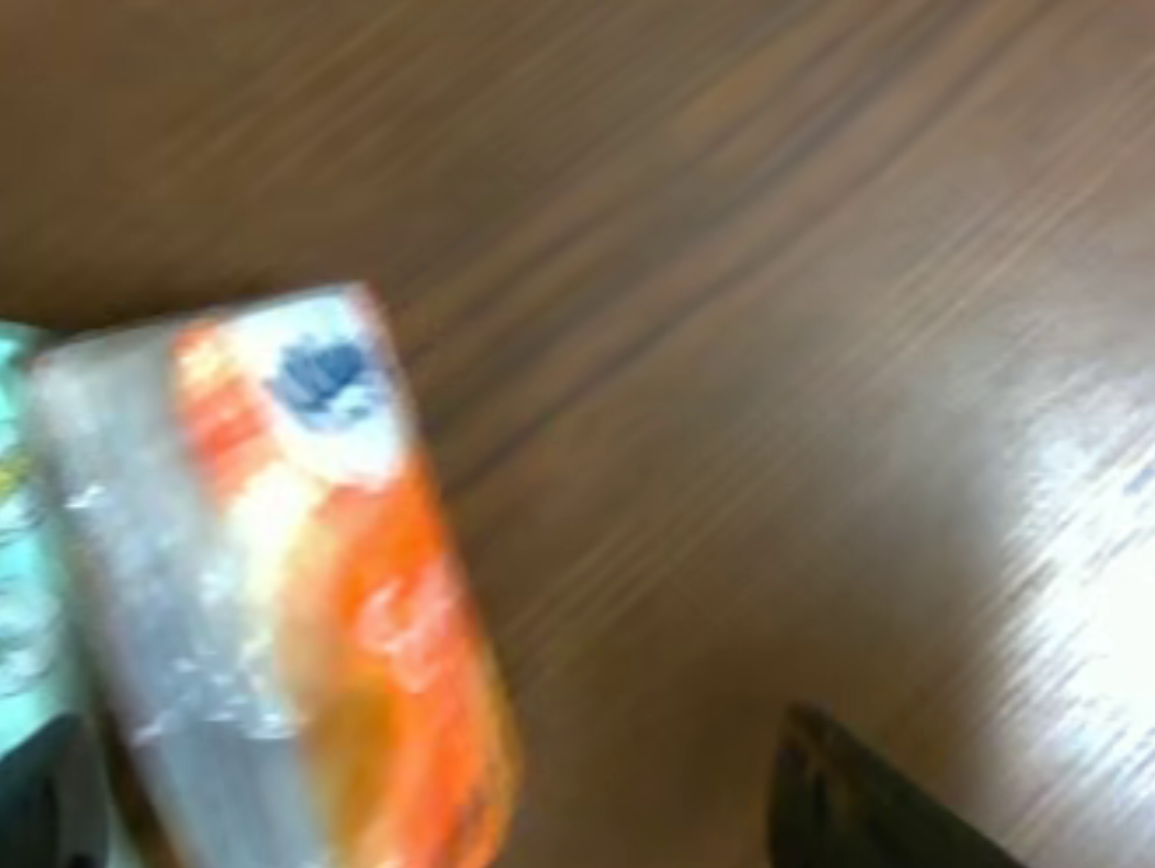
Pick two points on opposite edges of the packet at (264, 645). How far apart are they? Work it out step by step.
True span ≈ 4.3 cm
Opposite edges: (114, 694), (461, 582)
Span in the image = √((461 − 114)² + (694 − 582)²) = 365 px
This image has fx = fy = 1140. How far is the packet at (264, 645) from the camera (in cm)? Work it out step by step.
Depth = focal length × true span / span in the image = 1140 × 4.3 / 365 = 13.4 cm
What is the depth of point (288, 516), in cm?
12.4
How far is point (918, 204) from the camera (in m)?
0.19
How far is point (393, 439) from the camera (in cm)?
14.2
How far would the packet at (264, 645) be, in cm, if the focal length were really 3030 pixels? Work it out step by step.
Depth = focal length × true span / span in the image = 3030 × 4.3 / 365 = 35.7 cm
